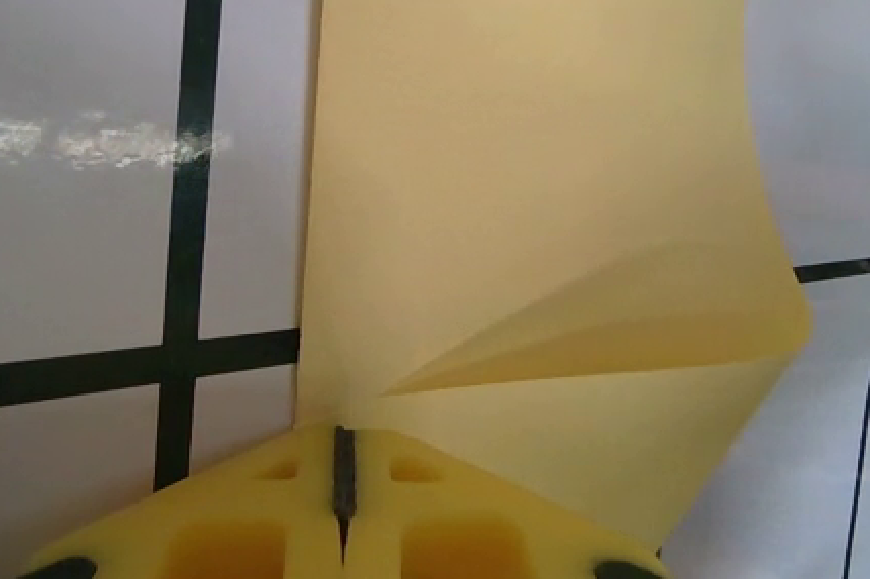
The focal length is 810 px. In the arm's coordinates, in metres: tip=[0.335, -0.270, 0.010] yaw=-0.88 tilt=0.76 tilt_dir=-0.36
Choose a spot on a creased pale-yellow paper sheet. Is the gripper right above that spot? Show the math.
Creased pale-yellow paper sheet: pixel (551, 292)
Going straight down, the gripper lands at: (329, 461)
Error right in the picture ≈ 0.040 m
Error up in the picture ≈ 0.015 m
Picture right, in the arm's axes = (cos(yaw), sin(yaw)) = (cos(-0.88), sin(-0.88)) = (0.637, -0.771)
Picture up, in the arm's axes = (-sin(yaw), cos(yaw)) = (0.771, 0.637)
Move = error right × picture right + error up × picture up = 0.040 × (0.637, -0.771) + 0.015 × (0.771, 0.637) = (0.037, -0.021) m
Goal = tip + move = (0.335, -0.270) + (0.037, -0.021) = (0.372, -0.291) m
Distance to move = √(0.037² + (-0.021)²) = 0.043 m
Lined up (within 0.02 m)? 0.043 ≥ 0.02, so no
